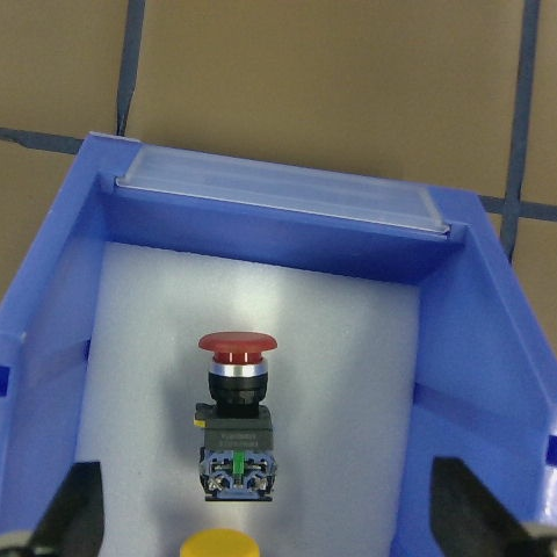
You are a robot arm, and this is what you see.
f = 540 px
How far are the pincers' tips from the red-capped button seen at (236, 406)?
3.6 inches.
